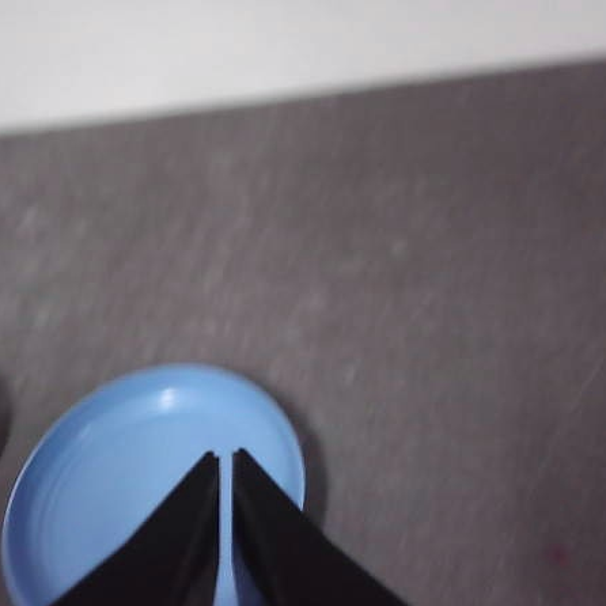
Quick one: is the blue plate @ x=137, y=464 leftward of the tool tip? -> yes
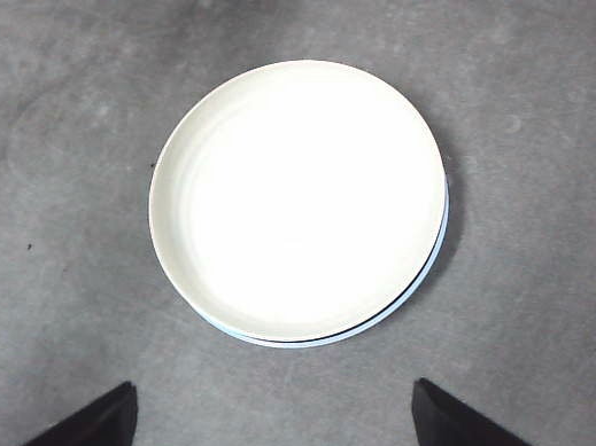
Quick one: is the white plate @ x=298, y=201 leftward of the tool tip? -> no
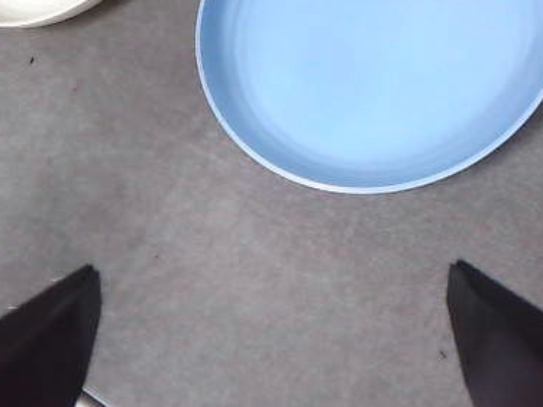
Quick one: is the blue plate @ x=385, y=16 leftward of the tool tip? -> no
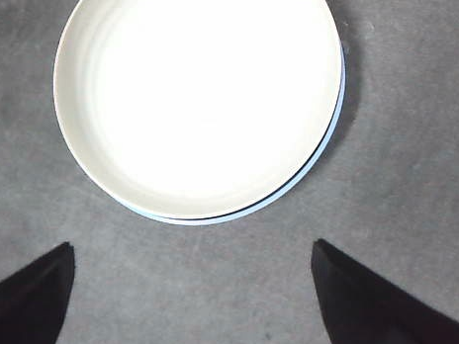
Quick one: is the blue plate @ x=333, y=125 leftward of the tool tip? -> no
